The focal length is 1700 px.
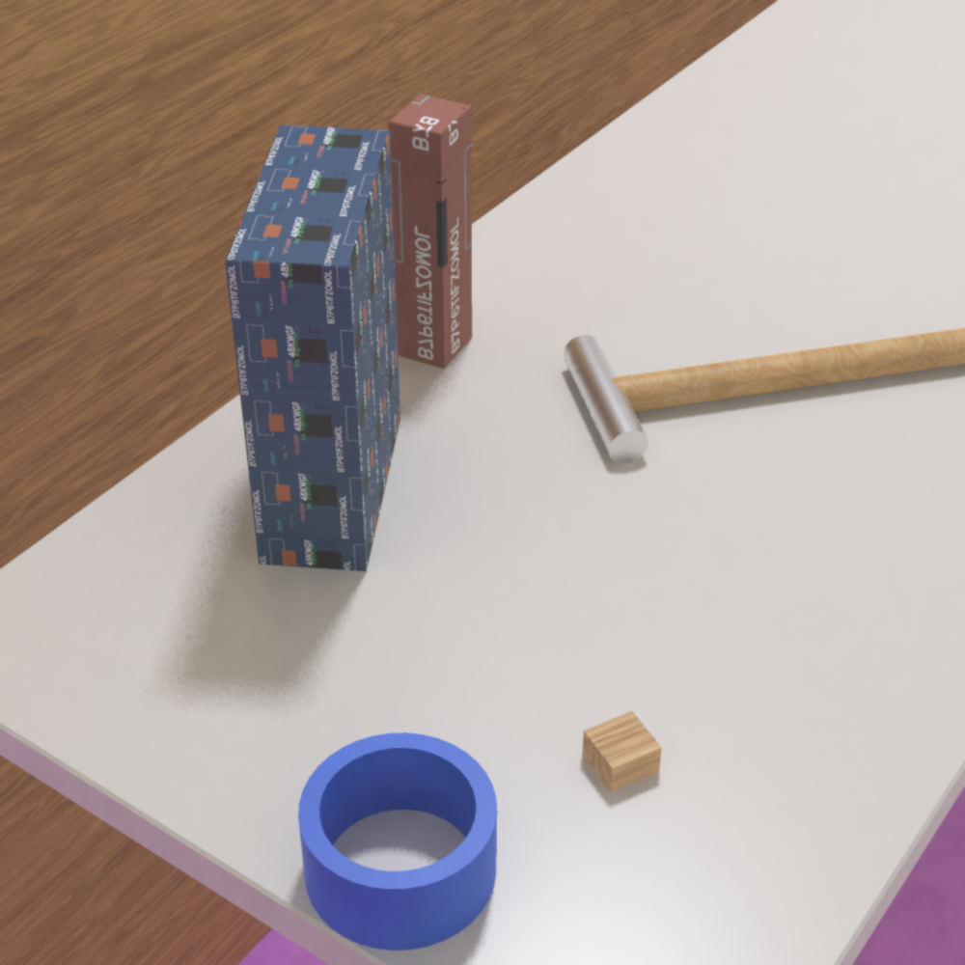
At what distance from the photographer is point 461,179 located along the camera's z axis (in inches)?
43.84

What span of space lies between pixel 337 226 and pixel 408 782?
11.71 inches

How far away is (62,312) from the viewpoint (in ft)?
4.199

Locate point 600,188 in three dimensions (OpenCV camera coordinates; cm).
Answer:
(9.6, -23.8, 137.3)

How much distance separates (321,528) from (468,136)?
0.934 ft

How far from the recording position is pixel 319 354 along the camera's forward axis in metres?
0.921

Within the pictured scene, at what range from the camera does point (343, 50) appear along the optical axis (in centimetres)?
144.5

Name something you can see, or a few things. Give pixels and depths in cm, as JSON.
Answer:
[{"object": "hammer", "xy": [738, 378], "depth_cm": 113.9}, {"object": "block", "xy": [621, 751], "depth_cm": 88.7}]

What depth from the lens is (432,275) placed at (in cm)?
113.5

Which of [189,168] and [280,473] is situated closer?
[280,473]

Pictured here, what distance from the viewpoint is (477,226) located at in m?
1.328

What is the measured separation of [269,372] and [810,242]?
54.4 cm

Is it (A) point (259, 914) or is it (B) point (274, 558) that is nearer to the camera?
(A) point (259, 914)

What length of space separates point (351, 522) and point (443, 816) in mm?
200

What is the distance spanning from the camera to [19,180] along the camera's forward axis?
1194 millimetres

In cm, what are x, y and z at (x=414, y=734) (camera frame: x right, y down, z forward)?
(-3.4, 12.7, 85.8)

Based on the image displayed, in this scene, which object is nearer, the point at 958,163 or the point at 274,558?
the point at 274,558

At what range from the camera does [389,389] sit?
106.9 centimetres
